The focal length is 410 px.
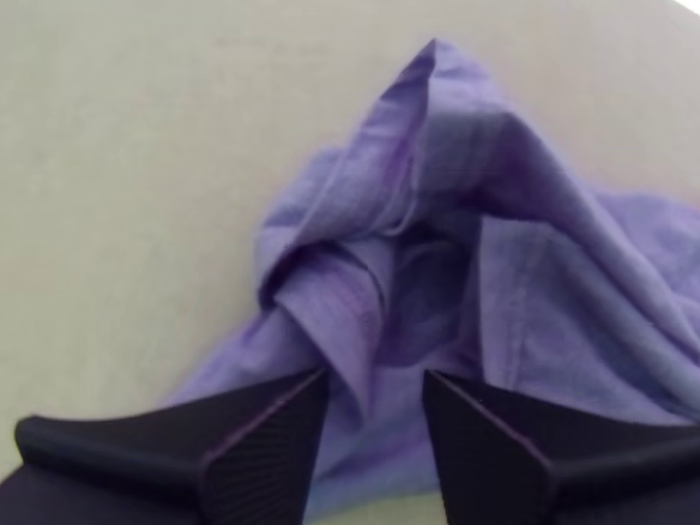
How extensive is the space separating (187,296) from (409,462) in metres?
0.11

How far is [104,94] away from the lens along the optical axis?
0.545 ft

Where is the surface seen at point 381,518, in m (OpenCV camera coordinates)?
(0.013, 0.114, 0.159)

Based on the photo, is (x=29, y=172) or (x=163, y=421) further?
(x=29, y=172)

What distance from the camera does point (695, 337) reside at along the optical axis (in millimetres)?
124

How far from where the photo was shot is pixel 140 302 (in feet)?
0.52

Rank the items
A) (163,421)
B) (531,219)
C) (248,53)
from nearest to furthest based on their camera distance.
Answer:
(163,421) → (531,219) → (248,53)

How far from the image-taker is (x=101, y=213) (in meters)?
0.16

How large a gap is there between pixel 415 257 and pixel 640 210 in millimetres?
115

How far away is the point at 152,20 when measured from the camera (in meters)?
0.17

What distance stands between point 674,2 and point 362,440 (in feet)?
1.39

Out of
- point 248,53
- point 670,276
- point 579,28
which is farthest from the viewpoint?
point 579,28

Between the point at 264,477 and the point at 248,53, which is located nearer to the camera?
the point at 264,477

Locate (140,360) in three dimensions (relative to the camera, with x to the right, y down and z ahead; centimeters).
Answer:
(-8.9, 4.0, 15.5)

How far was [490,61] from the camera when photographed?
190 mm

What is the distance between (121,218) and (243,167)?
0.195 feet

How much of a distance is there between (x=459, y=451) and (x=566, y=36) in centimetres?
24.3

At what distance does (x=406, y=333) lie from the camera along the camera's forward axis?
125 mm

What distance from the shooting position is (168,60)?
171 millimetres

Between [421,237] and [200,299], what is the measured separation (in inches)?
3.64

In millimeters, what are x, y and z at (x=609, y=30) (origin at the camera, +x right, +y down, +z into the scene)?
(173, -160, 207)

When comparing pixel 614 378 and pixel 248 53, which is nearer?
pixel 614 378

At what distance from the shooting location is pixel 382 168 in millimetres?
121
